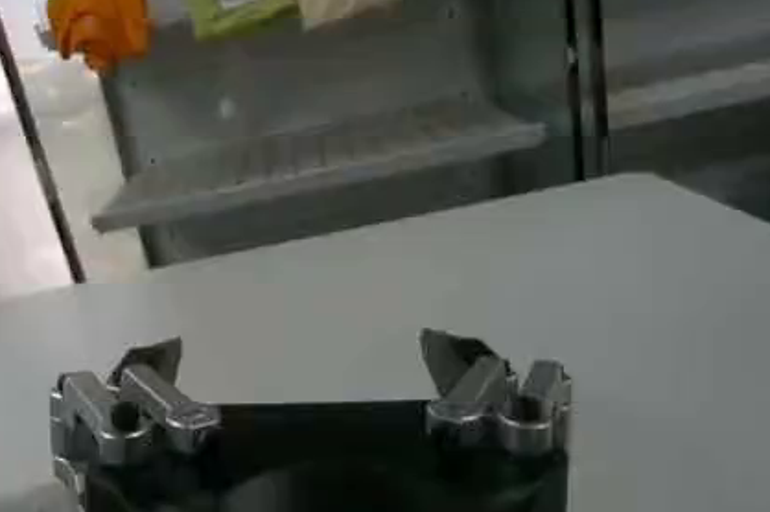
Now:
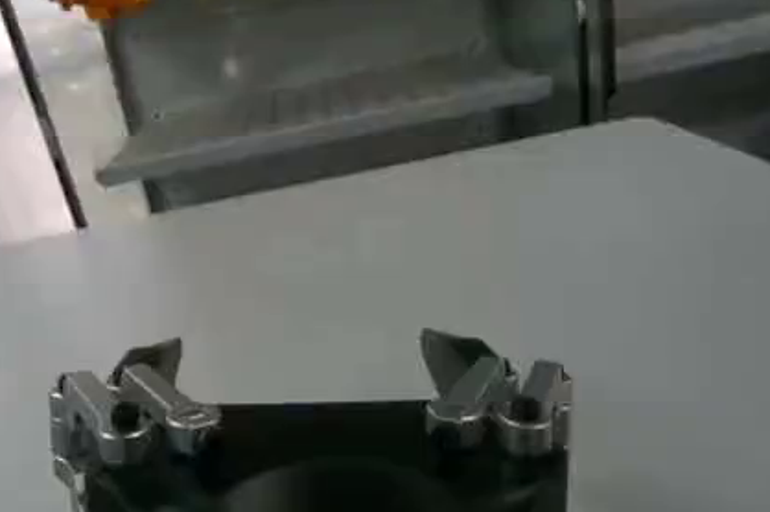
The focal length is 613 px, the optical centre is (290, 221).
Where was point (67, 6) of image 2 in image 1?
[66, 55]
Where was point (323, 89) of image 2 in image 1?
[319, 135]
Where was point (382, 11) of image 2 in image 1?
[376, 59]
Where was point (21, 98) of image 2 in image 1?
[17, 142]
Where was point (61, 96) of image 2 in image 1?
[58, 142]
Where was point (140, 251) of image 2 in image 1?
[140, 307]
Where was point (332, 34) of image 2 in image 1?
[328, 80]
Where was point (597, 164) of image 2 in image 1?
[599, 220]
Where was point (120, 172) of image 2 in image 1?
[117, 217]
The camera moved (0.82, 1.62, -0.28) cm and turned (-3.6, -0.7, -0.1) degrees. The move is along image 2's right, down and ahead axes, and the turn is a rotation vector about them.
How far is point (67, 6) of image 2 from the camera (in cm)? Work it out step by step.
In image 1: (66, 55)
Lens distortion: small
Without the rotation = (66, 55) rotated by (3.6, 0.7, 0.1) degrees = (71, 13)
Parallax in y = 13 - 6 = 7 px, too small to triangulate
Depth by eye ≈ 112.6 cm
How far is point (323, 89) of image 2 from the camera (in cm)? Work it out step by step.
In image 1: (319, 135)
Lens distortion: small
Without the rotation = (319, 135) rotated by (3.6, 0.7, 0.1) degrees = (327, 95)
Parallax in y = 95 - 89 = 6 px, too small to triangulate
Depth by eye ≈ 142.8 cm
